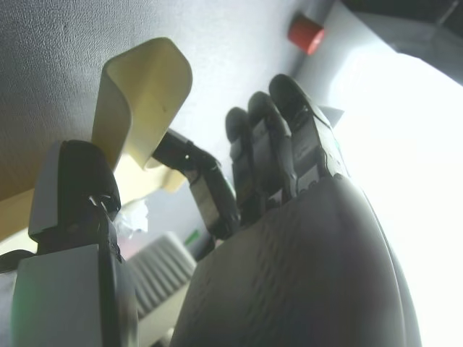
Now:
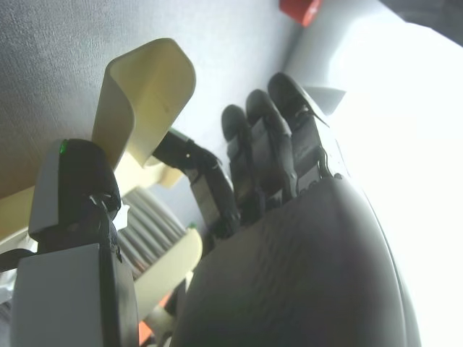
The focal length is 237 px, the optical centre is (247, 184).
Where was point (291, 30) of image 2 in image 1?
[296, 57]
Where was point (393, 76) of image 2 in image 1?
[387, 99]
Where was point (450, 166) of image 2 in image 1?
[440, 182]
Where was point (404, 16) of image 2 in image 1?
[396, 47]
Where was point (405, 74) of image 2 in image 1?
[398, 97]
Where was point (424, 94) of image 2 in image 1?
[415, 116]
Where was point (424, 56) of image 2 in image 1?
[415, 82]
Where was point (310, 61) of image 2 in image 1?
[313, 84]
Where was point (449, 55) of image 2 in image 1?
[437, 82]
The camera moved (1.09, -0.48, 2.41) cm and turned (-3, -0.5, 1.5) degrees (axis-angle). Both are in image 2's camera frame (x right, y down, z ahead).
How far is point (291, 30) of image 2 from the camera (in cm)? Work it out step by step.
Match in image 1: (296, 57)
Lens distortion: small
Corrected for the turn = (296, 57) rotated by (3, 0.5, -1.5) degrees = (296, 39)
Parallax in y = 39 - 30 = 9 px, too small to triangulate
Depth ≈ 28.3 cm
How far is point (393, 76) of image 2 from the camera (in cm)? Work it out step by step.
Match in image 1: (387, 99)
Lens distortion: small
Corrected for the turn = (387, 99) rotated by (3, 0.5, -1.5) degrees = (390, 80)
Parallax in y = 80 - 76 = 4 px, too small to triangulate
Depth ≈ 28.4 cm
